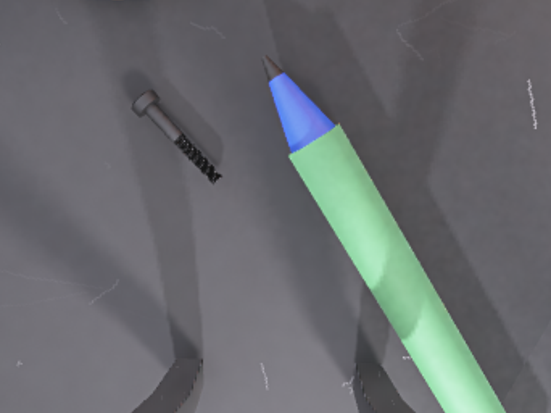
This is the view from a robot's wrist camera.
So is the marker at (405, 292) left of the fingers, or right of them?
right
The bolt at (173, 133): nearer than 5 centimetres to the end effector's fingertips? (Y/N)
N
